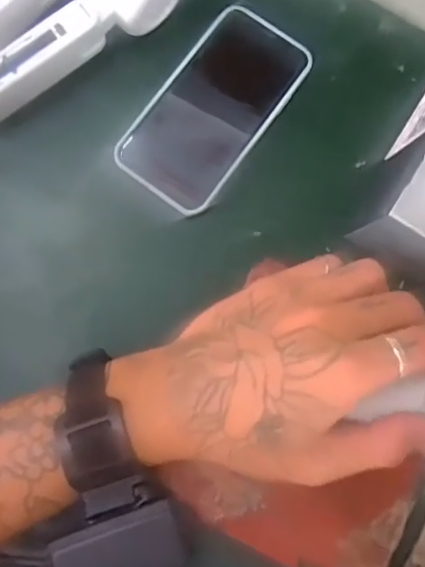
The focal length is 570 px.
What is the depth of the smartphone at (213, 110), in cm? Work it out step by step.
Edge pixels: (274, 26), (150, 190)
Real size across the line of sight ~ 13.9 cm
Apparent size = sqrt((274 - 150)**2 + (190 - 26)**2) = 206 px
Depth = focal length * real size / apparent size = 570 * 13.9 / 206 = 38.5 cm
